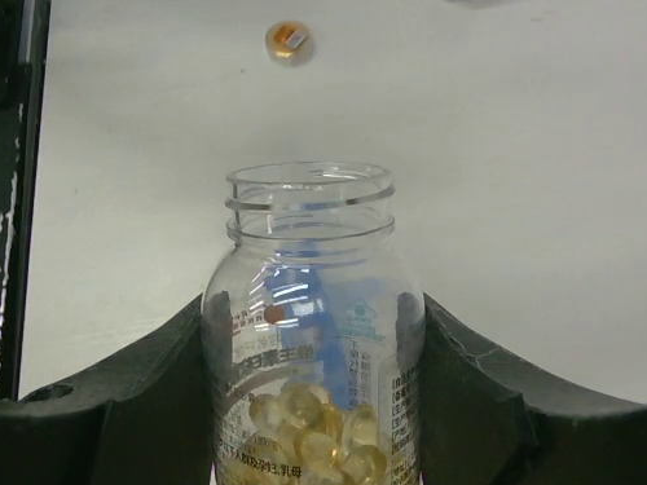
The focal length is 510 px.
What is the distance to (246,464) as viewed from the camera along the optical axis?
10.0cm

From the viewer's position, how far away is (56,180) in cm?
40.0

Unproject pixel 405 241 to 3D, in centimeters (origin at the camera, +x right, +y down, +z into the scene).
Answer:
(6.0, -0.1, 36.8)

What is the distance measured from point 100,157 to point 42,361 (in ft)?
0.537

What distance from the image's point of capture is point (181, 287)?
0.360m

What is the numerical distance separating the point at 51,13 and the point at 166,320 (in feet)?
1.087

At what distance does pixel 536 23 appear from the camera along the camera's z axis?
1.462 ft

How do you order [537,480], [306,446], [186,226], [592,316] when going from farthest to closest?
[186,226], [592,316], [306,446], [537,480]

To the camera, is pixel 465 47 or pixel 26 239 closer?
pixel 26 239

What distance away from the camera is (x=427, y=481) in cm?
11.6

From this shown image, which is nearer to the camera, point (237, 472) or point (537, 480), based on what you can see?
point (537, 480)

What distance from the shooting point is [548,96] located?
414 mm

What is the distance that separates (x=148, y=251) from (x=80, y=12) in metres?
0.264

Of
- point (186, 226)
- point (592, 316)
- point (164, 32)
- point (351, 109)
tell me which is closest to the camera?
point (592, 316)

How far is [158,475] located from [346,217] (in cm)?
5.5

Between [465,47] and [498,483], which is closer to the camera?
[498,483]

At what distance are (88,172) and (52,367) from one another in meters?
0.154

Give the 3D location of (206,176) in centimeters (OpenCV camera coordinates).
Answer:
(-9.2, -5.2, 39.6)

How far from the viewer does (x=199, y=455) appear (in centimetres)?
11.1

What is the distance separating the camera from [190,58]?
1.453 feet

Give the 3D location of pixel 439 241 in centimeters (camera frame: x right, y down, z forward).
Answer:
(8.4, -0.1, 36.8)

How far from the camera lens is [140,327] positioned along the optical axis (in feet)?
1.146

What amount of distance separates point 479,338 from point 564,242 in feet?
0.978
